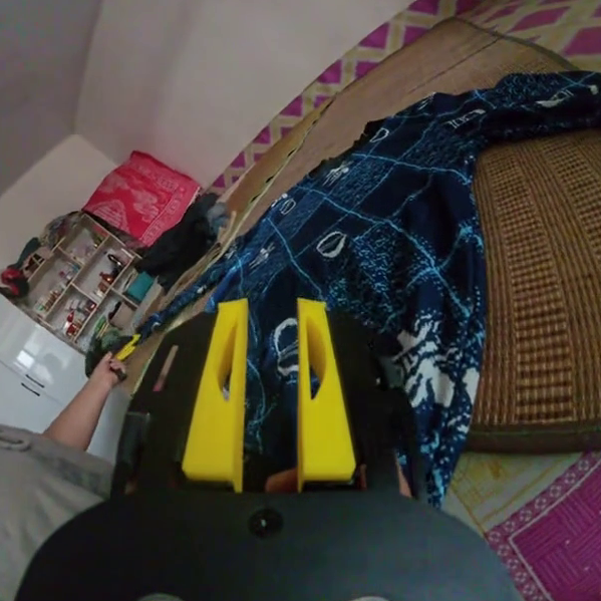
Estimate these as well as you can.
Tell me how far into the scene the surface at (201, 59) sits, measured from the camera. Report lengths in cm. 199.2 cm
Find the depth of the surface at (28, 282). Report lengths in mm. 2378 mm
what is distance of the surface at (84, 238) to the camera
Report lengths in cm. 300.8 cm
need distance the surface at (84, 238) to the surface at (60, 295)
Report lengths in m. 0.845 m
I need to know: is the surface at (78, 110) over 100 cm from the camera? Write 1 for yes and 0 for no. 1
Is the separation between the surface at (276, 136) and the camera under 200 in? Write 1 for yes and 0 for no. 1
